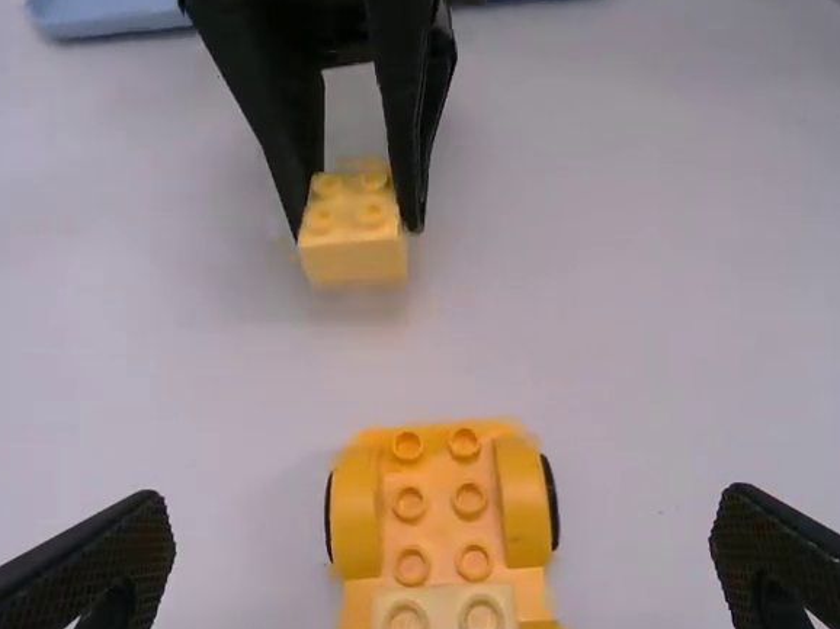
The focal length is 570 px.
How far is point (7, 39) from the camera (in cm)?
35.6
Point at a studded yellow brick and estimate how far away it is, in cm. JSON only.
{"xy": [352, 238], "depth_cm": 17.5}
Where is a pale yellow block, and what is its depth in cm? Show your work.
Pixel: (459, 619)
Endpoints: (372, 620), (515, 620)
Size in the image = 515 - 372 = 143 px
Physical size ≈ 3.1 cm
Depth = focal length * physical size / size in the image = 570 * 3.1 / 143 = 12.4 cm
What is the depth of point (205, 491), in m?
0.180
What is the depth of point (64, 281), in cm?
23.5
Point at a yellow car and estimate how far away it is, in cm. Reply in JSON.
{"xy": [443, 529], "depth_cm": 15.0}
